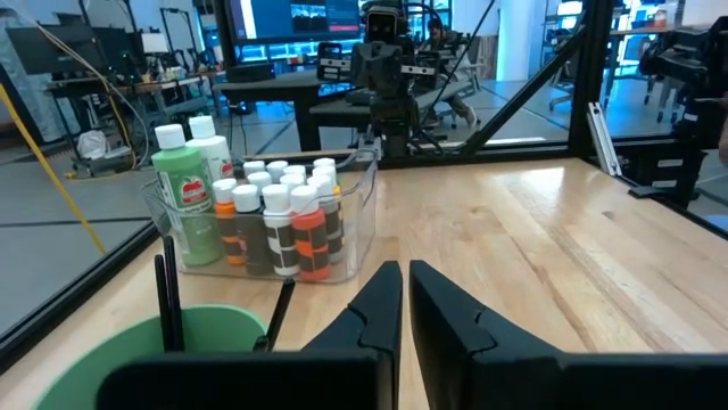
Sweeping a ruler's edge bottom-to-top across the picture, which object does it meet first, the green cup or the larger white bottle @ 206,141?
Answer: the green cup
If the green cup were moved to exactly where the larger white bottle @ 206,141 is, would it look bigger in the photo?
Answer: no
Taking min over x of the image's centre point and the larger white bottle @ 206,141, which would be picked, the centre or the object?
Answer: the object
